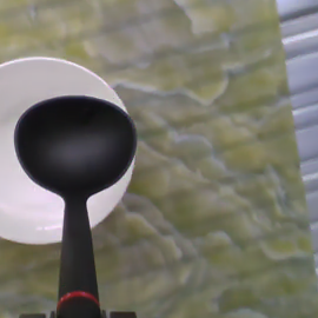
Q1. Camera distance of the ladle at (74, 144)?
1) 0.150m 2) 0.303m
A1. 2

Q2. What distance is point (131, 103) from the camera at?
1) 0.837m 2) 0.585m
A2. 2

Q3. Estimate, in the real 3D scene, the distance from point (285, 283) to the ladle at (74, 144).
1) 0.273m 2) 0.165m 3) 0.454m
A3. 3

Q4. 0.3m — is point (301, 239) closer than that to the camera?
1) Yes 2) No
A4. 2

Q5. Please determine how far apart point (177, 19) and point (158, 273) are.
1) 0.139m 2) 0.201m 3) 0.291m
A5. 3

